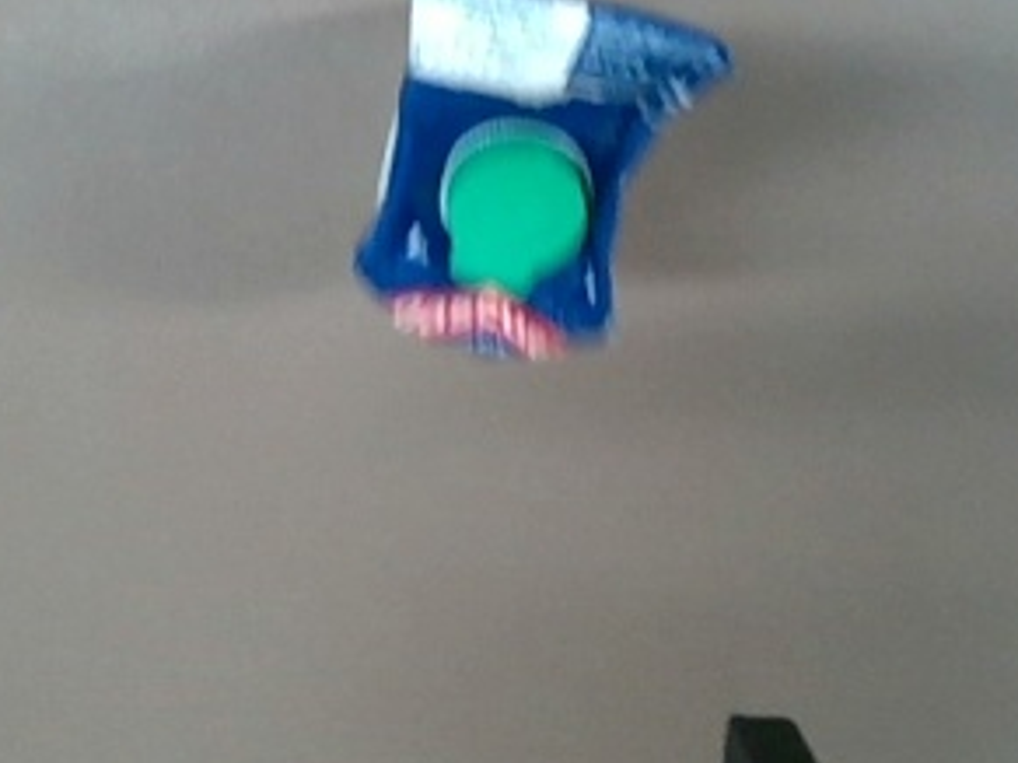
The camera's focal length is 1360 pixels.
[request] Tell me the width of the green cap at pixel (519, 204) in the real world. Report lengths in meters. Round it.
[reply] 0.03 meters
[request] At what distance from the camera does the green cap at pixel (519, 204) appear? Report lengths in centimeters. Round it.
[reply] 29 centimeters
